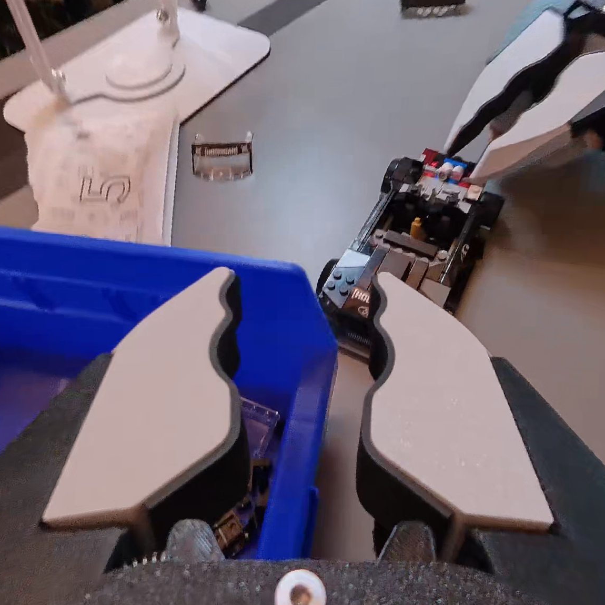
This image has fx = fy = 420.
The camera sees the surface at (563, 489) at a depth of 6.5 centimeters.
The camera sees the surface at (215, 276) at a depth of 11.9 centimeters.
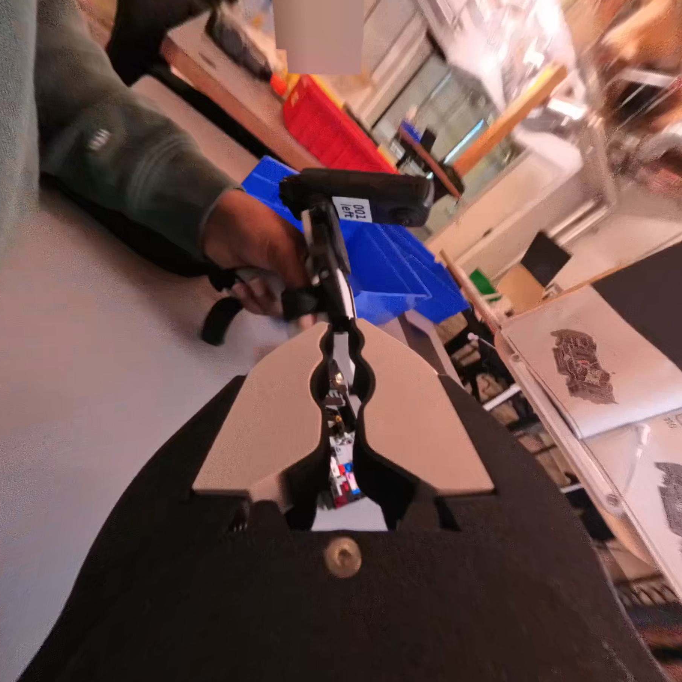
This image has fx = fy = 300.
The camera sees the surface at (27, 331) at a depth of 18.4 centimeters.
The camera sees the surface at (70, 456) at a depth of 16.5 centimeters.
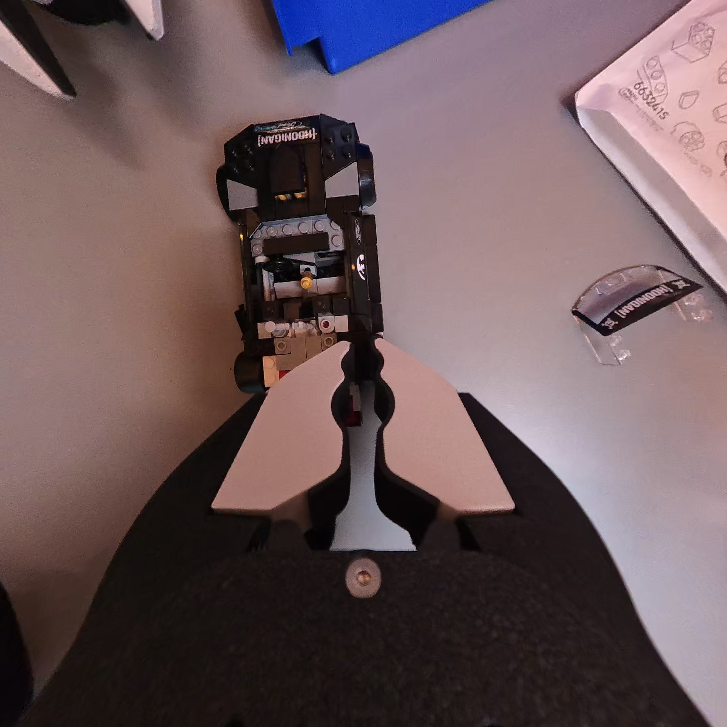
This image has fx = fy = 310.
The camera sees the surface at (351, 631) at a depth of 4.4 centimeters.
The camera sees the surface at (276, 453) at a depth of 7.6 centimeters.
